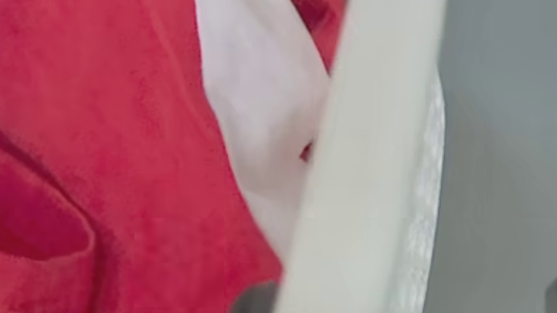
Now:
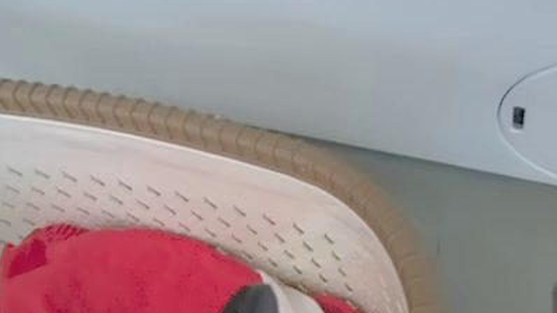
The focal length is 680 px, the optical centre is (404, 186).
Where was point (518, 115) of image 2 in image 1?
out of view
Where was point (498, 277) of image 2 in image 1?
out of view
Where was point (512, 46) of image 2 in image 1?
out of view
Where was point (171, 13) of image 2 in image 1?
out of view
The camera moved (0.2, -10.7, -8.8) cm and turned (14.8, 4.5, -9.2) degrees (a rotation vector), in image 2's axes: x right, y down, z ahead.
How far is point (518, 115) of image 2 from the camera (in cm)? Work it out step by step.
Same point in image 1: out of view, so can't triangulate
Depth by eye ≈ 24.7 cm
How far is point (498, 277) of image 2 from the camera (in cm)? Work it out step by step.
Same point in image 1: out of view, so can't triangulate
Depth by eye ≈ 35.7 cm
